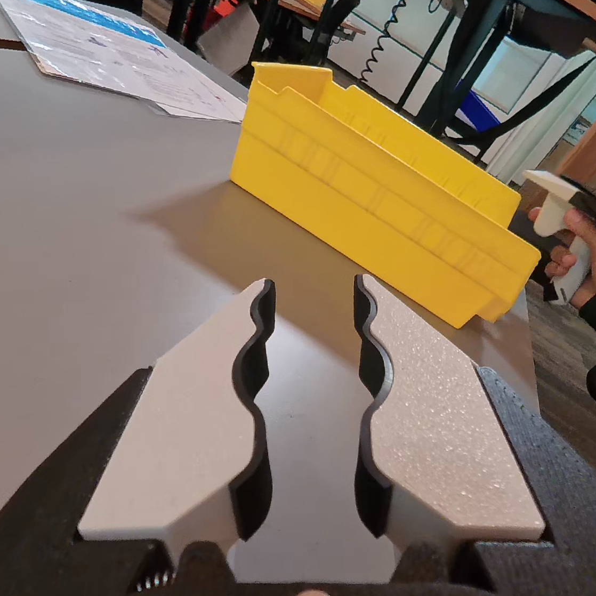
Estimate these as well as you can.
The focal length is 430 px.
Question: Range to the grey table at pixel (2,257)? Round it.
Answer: 23 cm.

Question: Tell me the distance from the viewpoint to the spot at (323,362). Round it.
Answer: 28 cm.

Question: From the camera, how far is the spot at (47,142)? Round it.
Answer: 33 cm.

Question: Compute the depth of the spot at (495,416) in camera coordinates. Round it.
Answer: 8 cm.

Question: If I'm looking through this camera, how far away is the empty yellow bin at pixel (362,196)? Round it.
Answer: 37 cm.

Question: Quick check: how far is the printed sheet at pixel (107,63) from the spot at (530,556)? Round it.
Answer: 59 cm.

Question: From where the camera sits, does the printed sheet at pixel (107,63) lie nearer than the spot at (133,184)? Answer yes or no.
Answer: No.

